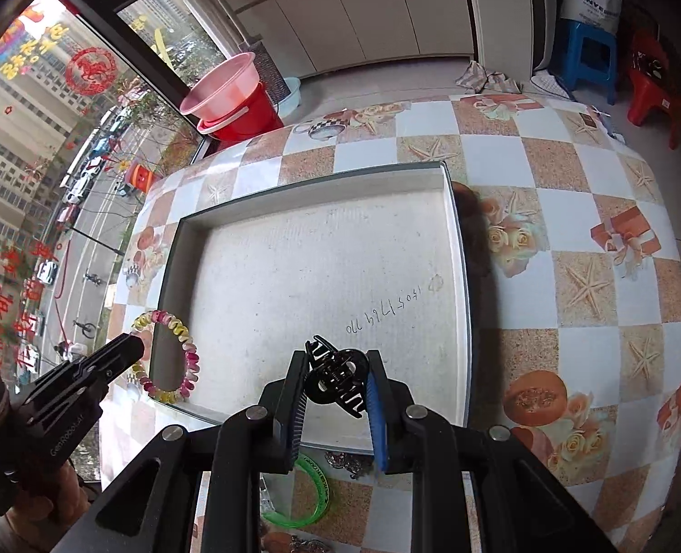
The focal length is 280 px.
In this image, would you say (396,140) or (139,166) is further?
(139,166)

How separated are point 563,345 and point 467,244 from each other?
11.2 cm

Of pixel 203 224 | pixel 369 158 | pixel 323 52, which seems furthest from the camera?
pixel 323 52

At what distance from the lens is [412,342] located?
193 millimetres

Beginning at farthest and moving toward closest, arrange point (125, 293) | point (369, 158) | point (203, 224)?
point (125, 293) > point (203, 224) > point (369, 158)

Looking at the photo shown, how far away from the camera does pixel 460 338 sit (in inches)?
7.21

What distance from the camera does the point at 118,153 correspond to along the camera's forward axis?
0.765m

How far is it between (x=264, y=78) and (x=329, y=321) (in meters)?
1.402

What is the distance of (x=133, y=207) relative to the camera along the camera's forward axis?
0.984 m

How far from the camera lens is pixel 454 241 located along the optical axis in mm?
194

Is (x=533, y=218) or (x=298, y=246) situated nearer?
(x=533, y=218)

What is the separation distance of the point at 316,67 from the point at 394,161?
57.65 inches

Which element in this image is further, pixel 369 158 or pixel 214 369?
pixel 369 158

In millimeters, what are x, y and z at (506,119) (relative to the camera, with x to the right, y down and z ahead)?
(177, -169, 226)

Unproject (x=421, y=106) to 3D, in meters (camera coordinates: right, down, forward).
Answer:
(0.092, -0.194, 0.266)

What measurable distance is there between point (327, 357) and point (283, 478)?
0.162 m

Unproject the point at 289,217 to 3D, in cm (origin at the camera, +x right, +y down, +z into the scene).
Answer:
(-5.1, -6.0, 27.2)

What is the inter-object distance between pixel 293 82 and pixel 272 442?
1.633 metres

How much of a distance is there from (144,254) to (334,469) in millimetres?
399

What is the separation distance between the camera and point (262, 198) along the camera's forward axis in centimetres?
26.0

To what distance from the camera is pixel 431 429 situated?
65 mm

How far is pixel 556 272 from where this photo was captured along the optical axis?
173mm

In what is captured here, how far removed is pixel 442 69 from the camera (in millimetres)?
1085
